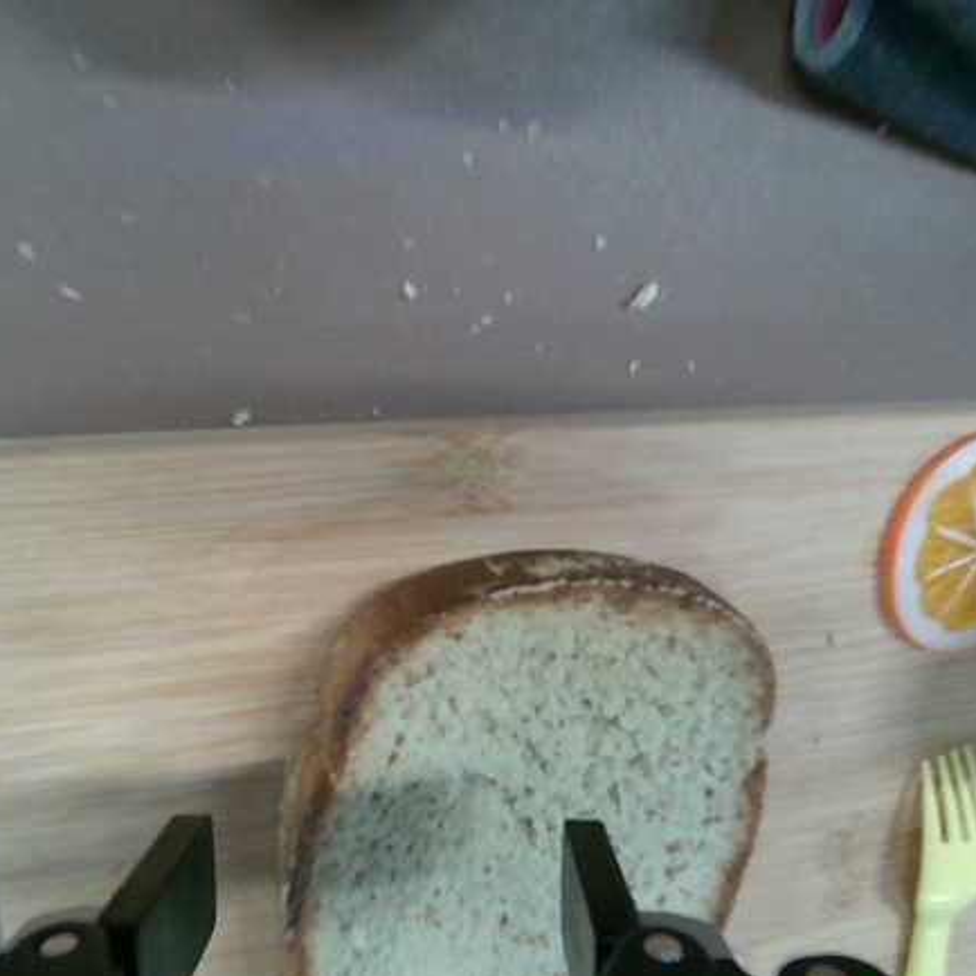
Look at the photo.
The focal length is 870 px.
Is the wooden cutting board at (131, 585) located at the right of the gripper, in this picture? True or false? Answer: false
